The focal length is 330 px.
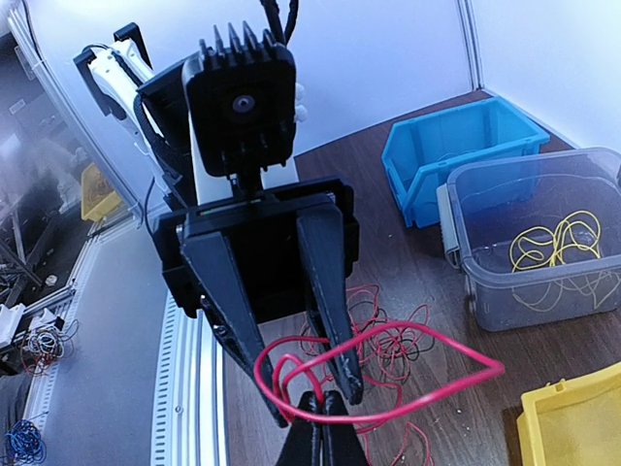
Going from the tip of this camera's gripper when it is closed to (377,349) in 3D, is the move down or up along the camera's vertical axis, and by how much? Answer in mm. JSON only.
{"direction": "down", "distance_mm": 89}

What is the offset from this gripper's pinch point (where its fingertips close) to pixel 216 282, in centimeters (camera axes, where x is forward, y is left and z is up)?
(2.9, 3.9, 3.5)

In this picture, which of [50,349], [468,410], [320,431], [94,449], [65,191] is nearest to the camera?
[320,431]

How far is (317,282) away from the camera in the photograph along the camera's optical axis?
124 millimetres

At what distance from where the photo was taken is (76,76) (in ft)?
1.931

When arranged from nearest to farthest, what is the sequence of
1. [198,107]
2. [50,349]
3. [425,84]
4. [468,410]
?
[198,107] < [468,410] < [50,349] < [425,84]

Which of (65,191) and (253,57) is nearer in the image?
(253,57)

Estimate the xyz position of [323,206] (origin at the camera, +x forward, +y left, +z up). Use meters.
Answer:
(0.145, -0.004, 0.011)

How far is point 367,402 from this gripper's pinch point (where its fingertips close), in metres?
0.283

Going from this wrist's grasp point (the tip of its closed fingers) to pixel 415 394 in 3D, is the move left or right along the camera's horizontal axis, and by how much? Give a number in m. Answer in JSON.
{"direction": "right", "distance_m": 0.108}

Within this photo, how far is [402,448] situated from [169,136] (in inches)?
13.73

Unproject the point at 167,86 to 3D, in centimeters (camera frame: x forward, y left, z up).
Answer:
(16.5, 8.6, 8.3)

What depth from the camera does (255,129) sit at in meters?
0.110

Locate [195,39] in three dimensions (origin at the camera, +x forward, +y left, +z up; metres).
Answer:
(0.616, 0.266, 0.425)

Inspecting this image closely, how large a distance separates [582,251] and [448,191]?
0.739 ft

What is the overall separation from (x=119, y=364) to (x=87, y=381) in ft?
0.319

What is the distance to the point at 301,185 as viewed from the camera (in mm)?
161

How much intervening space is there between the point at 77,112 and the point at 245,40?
837 mm

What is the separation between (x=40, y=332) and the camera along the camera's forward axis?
0.548 m

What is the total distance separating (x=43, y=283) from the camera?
2.599 meters

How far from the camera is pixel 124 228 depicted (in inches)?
34.01

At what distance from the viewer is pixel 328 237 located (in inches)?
5.33

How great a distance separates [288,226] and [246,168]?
3.5 cm

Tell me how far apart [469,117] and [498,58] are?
1.086ft

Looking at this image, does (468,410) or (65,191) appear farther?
(65,191)

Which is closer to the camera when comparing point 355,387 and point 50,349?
point 355,387

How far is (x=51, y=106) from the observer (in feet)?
2.261
